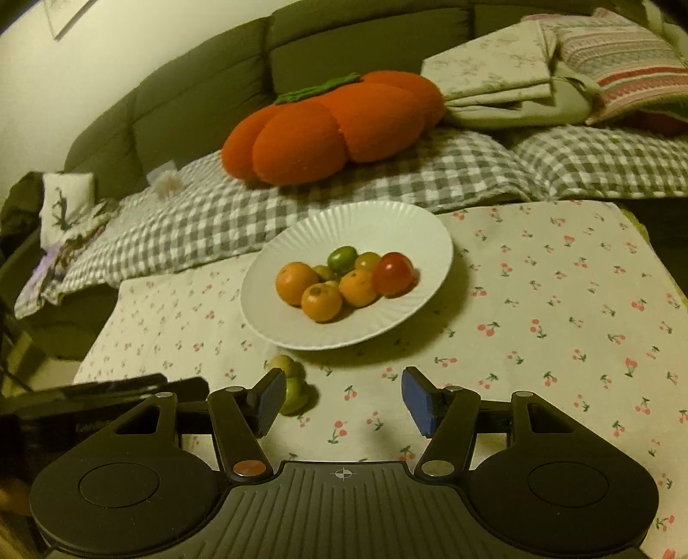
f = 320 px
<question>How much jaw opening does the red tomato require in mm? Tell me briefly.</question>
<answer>Roughly 33mm.</answer>
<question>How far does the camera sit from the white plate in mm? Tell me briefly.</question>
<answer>Somewhere near 346mm.</answer>
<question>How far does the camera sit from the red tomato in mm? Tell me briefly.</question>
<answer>It's 260mm away.</answer>
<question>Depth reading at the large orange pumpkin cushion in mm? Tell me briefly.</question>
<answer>Around 353mm.</answer>
